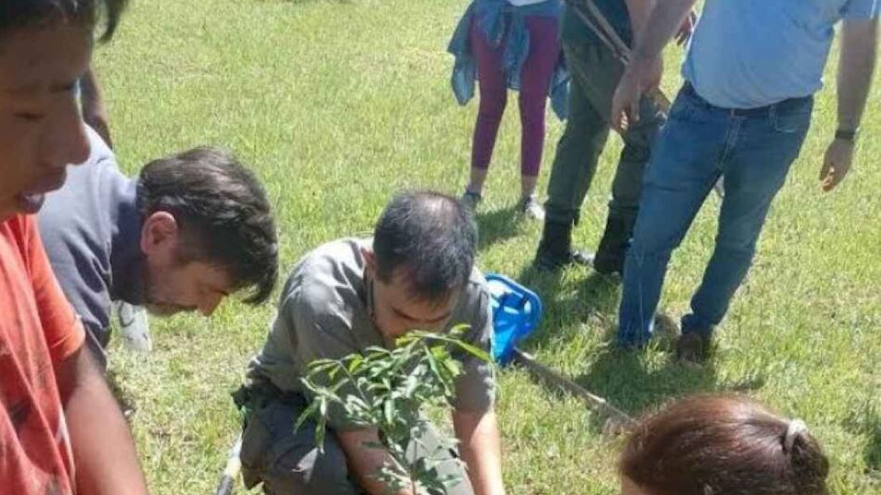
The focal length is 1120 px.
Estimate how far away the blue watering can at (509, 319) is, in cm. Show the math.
Edge pixels: (495, 273), (503, 366)
Real size: about 35.9 cm
Apparent size = sqrt((503 - 495)^2 + (366 - 273)^2) = 93 px
Distance from the camera = focal length * real size / apparent size = 1120 * 35.9 / 93 = 432.3 cm
